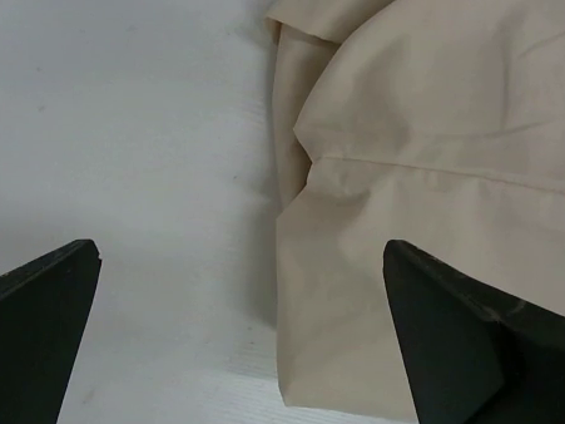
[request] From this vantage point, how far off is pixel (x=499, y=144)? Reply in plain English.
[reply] 249 millimetres, roughly.
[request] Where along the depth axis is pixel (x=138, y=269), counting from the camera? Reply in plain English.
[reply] Around 317 millimetres.
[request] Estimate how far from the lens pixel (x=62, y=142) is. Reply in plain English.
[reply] Looks like 303 millimetres.
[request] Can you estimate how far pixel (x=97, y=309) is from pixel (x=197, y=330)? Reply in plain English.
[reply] My estimate is 66 millimetres.
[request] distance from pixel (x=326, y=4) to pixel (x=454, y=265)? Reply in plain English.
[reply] Approximately 169 millimetres.
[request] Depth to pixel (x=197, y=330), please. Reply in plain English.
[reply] Its depth is about 326 millimetres.
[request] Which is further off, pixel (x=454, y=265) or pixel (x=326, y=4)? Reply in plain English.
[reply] Pixel (x=326, y=4), it's more distant.
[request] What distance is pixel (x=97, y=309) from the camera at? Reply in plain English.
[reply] It's roughly 314 millimetres from the lens.
